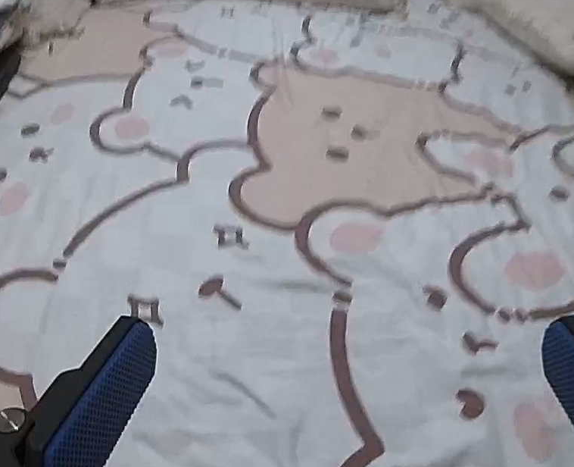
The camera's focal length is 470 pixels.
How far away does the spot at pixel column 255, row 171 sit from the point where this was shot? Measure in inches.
17.6 inches.
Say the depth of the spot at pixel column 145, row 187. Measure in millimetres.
422 millimetres.
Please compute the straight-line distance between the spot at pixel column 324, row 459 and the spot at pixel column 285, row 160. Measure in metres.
0.295 metres.
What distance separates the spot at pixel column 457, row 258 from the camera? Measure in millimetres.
382 millimetres.
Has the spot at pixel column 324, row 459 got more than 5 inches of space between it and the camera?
Yes.
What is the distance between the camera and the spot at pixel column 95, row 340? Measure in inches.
11.9 inches.
